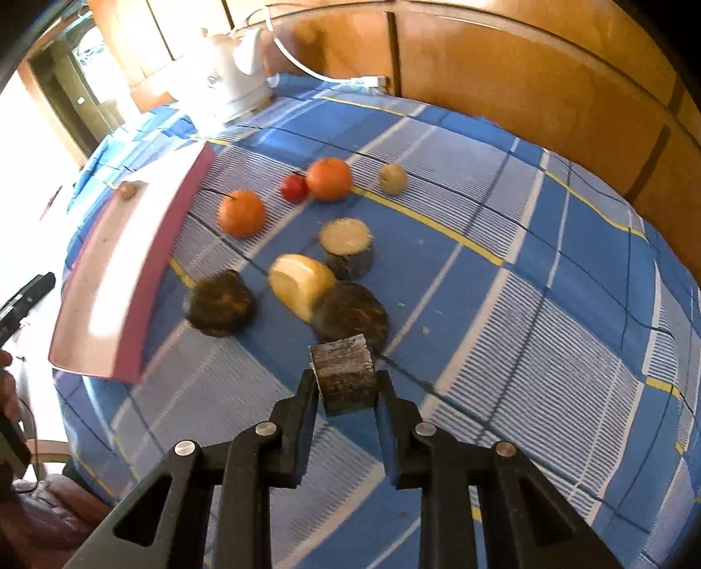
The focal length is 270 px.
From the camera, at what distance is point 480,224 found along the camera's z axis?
0.192 m

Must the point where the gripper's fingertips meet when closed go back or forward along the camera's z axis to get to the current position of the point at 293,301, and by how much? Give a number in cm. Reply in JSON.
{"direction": "forward", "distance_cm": 4.0}

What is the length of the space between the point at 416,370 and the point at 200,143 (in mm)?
348

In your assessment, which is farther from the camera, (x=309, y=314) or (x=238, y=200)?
(x=238, y=200)

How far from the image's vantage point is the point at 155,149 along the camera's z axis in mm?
360

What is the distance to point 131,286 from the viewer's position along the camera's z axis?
0.210 metres

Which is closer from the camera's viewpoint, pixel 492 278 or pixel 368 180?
pixel 492 278

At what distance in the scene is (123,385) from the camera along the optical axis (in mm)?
167

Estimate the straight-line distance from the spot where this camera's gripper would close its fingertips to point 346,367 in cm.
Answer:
2.8

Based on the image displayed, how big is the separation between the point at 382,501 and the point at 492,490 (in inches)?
3.70

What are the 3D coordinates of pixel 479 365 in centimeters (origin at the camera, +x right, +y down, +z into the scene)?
(8.4, 3.7, 14.9)

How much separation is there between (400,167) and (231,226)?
14.8cm

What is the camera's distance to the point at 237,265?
0.204m

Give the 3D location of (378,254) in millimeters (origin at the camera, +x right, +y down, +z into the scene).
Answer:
(24, -37, 193)

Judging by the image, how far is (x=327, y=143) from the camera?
260 mm

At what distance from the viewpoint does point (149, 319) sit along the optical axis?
7.36 inches

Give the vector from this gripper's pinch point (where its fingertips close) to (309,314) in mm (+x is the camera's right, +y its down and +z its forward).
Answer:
(-23, -31, 33)

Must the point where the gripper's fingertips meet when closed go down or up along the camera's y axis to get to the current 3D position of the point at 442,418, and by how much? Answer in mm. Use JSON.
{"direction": "down", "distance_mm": 29}

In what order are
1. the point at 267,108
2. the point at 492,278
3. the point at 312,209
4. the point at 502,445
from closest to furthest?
the point at 502,445 < the point at 492,278 < the point at 312,209 < the point at 267,108

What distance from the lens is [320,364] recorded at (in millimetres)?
107

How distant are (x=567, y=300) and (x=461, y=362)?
0.105 metres

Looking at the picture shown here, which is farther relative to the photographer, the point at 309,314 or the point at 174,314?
the point at 174,314

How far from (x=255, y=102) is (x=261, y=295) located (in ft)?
1.163

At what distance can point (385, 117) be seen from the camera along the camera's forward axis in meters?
0.276

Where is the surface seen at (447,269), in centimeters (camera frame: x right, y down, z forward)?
(7.2, -2.6, 18.0)

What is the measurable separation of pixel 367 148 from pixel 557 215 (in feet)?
0.674

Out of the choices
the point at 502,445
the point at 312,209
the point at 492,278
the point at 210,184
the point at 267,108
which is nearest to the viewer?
the point at 502,445
